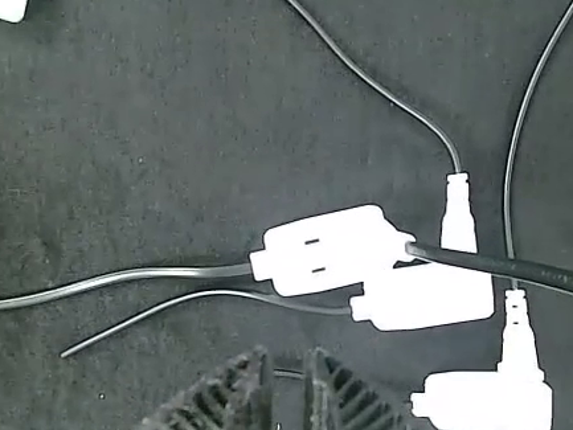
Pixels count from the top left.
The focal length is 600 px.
How far from the camera would you say the small white connector at pixel (335, 250) is?
(a) 18 inches
(b) 5 inches
(c) 32 inches
(d) 10 inches
d
please estimate depth for the angled white plug at pixel (420, 297)
(a) 5 inches
(b) 18 inches
(c) 10 inches
c
Is the small white connector at pixel (335, 250)'s width under 3 inches?
(a) No
(b) Yes
b
